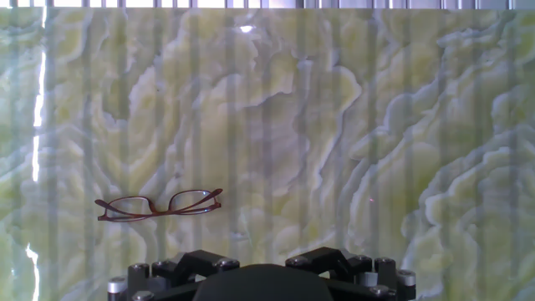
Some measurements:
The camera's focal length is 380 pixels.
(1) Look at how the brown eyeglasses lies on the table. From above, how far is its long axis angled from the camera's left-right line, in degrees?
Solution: 6
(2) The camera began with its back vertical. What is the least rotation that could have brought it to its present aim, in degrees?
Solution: 89
